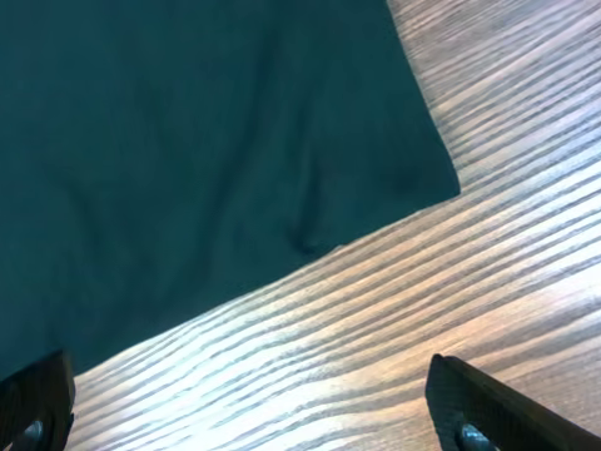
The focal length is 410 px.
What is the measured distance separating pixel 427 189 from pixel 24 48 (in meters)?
0.224

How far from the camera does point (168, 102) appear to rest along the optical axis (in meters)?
0.205

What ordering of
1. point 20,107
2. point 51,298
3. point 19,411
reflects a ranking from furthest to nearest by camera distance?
point 51,298 > point 20,107 > point 19,411

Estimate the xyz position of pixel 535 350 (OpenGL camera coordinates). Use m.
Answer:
(0.122, -0.065, -0.224)

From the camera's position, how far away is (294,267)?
0.729 ft

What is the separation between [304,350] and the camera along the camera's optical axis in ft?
0.769

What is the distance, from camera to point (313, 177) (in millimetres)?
209

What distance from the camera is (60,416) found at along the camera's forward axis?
83mm

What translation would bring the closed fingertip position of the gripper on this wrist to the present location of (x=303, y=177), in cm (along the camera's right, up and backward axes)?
(1.1, 5.9, -11.5)

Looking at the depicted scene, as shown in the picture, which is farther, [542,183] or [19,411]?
[542,183]

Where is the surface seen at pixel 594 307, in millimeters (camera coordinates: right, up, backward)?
(145, -41, -216)

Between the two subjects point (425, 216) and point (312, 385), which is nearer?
point (425, 216)

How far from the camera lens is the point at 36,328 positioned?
9.67 inches

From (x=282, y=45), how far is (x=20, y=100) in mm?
149

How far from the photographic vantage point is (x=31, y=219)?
0.227 metres

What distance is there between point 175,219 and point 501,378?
197 millimetres

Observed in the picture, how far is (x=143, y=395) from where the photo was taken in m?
0.252

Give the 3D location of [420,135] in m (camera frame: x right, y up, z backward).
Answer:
(0.056, 0.043, -0.200)

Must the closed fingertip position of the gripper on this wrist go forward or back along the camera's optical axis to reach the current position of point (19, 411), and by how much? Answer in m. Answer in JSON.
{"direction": "back", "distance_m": 0.027}

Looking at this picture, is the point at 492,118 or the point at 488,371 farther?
the point at 488,371

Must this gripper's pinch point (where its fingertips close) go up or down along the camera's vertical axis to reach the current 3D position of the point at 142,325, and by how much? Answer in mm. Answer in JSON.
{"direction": "down", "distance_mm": 26}

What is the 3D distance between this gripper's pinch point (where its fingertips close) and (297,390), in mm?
160

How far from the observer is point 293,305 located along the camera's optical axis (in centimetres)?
22.8

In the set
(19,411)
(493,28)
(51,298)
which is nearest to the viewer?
(19,411)

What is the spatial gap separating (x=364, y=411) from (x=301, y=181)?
14.0 cm

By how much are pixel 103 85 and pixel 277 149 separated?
99 millimetres

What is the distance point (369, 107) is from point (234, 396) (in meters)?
0.184
